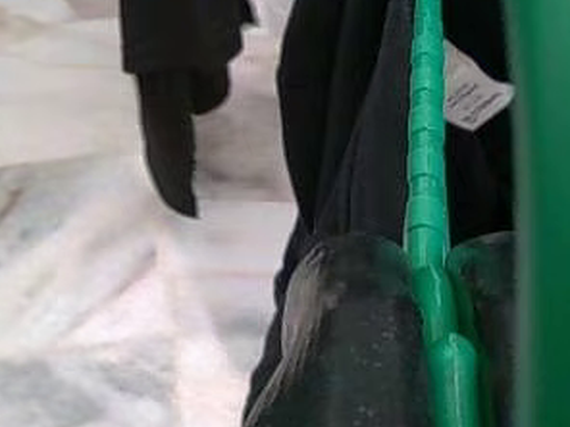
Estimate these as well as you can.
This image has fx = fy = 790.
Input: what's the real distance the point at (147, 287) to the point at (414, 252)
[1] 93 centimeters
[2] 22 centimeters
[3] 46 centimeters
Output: 1
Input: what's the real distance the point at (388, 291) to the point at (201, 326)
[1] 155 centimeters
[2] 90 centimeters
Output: 2
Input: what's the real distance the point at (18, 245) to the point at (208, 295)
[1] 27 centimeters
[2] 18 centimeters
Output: 1
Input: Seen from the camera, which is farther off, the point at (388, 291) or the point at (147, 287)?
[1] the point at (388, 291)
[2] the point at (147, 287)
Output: 2
